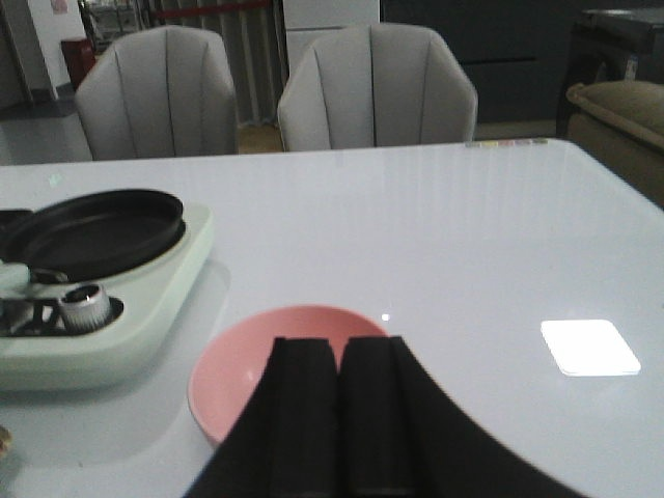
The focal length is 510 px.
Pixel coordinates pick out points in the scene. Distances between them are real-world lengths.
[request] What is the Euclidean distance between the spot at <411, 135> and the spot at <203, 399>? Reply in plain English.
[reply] It's about 42.7 inches.
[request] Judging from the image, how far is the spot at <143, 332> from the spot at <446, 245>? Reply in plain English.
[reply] 13.5 inches or so.
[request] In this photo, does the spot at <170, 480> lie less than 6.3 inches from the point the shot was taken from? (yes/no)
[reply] no
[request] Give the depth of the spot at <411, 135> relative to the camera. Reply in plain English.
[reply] That's 51.1 inches.
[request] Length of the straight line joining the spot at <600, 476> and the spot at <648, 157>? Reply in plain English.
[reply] Around 45.6 inches, point to point.
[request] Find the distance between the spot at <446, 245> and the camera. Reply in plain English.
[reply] 22.9 inches.
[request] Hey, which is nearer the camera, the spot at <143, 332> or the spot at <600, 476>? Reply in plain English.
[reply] It's the spot at <600, 476>.
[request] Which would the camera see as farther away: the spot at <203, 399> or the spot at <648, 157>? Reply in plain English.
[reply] I think the spot at <648, 157>.
